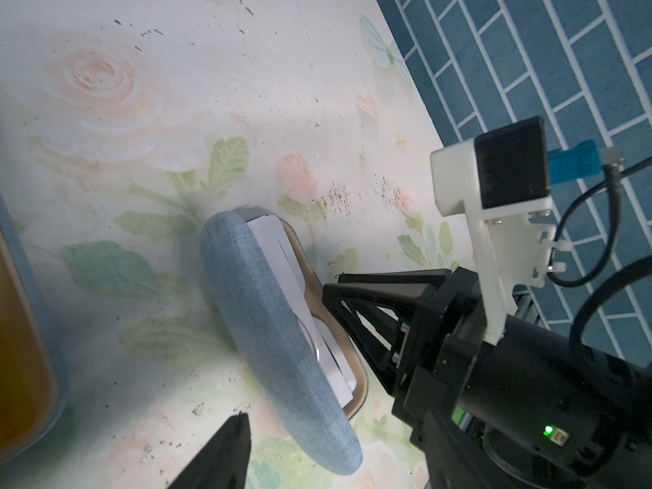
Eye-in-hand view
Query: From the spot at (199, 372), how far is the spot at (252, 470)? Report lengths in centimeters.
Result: 7.2 cm
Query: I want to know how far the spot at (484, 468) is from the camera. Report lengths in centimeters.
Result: 6.2 cm
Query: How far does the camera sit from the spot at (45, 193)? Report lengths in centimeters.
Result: 16.4 cm
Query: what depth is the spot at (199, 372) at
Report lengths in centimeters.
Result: 17.8 cm
